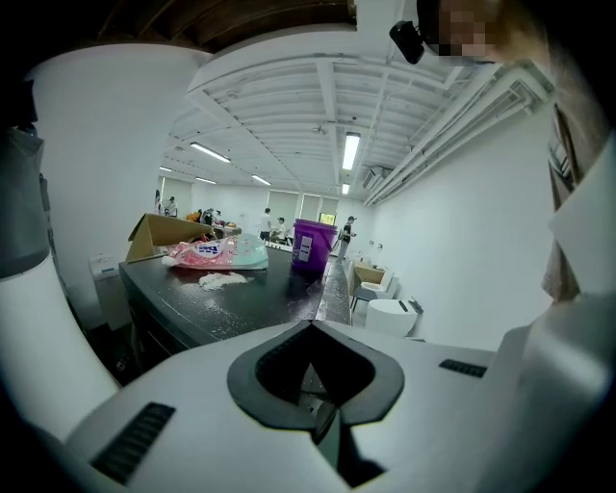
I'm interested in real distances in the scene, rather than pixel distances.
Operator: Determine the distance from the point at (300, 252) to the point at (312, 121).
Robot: 2.39 metres
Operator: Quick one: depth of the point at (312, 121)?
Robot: 1.82 metres
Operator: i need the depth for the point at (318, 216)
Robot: 4.62 metres
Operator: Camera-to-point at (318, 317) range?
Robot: 0.24 metres
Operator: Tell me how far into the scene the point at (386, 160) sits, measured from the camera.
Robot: 2.45 metres
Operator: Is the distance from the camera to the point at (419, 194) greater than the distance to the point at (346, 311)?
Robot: Yes
